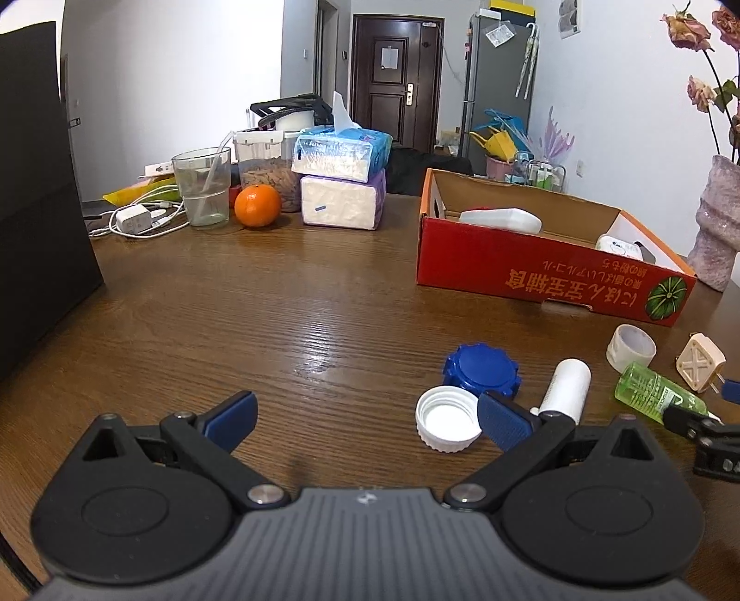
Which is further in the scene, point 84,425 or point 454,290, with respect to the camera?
point 454,290

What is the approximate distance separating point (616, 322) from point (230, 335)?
37.2cm

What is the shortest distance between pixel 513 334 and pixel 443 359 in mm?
73

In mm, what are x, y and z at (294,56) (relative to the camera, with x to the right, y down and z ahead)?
(-605, -2075, 2251)

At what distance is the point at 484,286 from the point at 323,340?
16.1cm

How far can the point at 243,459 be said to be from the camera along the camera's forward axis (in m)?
0.173

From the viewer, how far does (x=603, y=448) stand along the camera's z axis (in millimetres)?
68

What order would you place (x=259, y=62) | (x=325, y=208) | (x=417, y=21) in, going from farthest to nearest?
(x=417, y=21) > (x=259, y=62) > (x=325, y=208)

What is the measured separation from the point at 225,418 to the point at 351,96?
483.7cm

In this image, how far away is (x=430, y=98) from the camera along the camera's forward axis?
3.846 meters

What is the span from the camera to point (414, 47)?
11.416ft

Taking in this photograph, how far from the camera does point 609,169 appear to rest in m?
1.205

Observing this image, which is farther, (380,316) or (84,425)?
(380,316)

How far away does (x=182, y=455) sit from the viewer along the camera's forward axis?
0.074 m

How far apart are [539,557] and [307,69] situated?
3.453m

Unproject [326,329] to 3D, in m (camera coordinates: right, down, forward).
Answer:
(-0.033, 0.017, 0.272)

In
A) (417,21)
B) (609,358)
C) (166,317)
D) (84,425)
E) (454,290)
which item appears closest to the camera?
(84,425)

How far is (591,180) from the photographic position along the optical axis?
1.395 m

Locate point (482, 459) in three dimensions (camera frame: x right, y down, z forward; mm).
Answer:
(66, 87, 179)

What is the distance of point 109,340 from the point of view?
242 mm

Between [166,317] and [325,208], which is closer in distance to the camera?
[166,317]

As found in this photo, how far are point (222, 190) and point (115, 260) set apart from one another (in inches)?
6.98

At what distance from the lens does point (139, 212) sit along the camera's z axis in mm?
421
